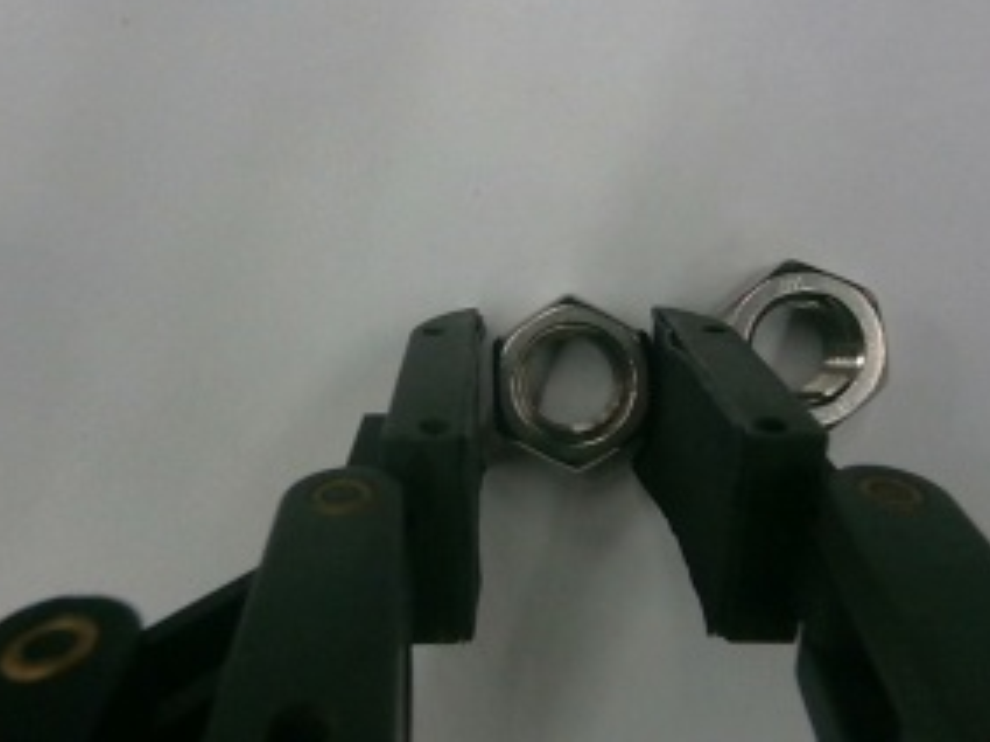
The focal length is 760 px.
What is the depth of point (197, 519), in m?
0.11
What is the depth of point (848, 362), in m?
0.10
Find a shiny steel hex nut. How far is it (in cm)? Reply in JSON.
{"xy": [802, 288], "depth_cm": 10.4}
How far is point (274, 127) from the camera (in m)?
0.11
